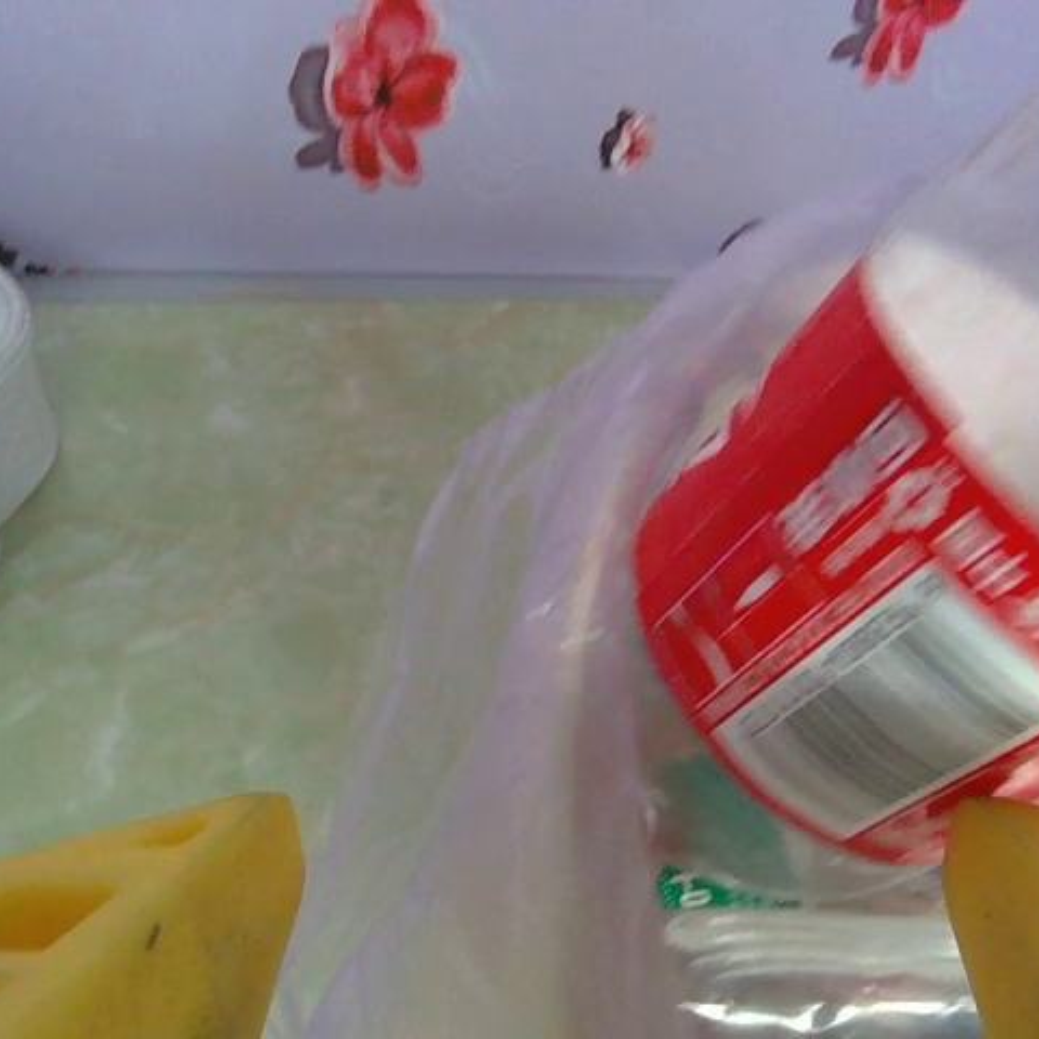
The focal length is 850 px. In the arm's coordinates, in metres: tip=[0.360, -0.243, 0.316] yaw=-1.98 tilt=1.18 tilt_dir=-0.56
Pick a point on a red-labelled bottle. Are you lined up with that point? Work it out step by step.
Red-labelled bottle: pixel (892, 607)
Going straight down, the gripper lands at: (357, 1035)
Gap right in the image ~ 0.018 m
Gap up in the image ~ 0.010 m
Image right, in the arm's axes = (cos(yaw), sin(yaw)) = (cos(-1.98), sin(-1.98)) = (-0.398, -0.917)
Image up, in the arm's axes = (-sin(yaw), cos(yaw)) = (0.917, -0.398)
Move = gap right * image right + gap up * image up = 0.018 * (-0.398, -0.917) + 0.010 * (0.917, -0.398) = (0.002, -0.020) m
New position = tip + move = (0.360, -0.243) + (0.002, -0.020) = (0.362, -0.263) m
Length of the move = sqrt(0.002**2 + (-0.020)**2) = 0.02010 m
Lined up (within 0.02 m)? 0.02010 >= 0.02, so no
